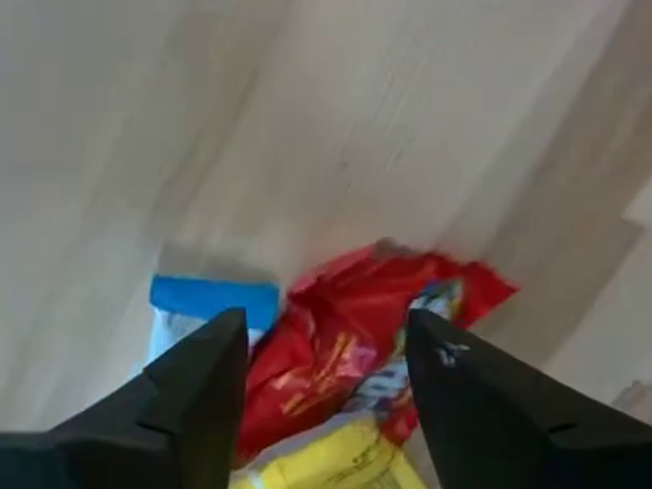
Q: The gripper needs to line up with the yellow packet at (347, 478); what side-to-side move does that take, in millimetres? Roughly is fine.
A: 9 mm to the right
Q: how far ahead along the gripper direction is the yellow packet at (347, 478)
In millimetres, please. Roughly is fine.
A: 27 mm
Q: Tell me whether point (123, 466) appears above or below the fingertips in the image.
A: Below
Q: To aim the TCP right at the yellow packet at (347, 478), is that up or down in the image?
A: Down
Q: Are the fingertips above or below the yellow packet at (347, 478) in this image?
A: Above
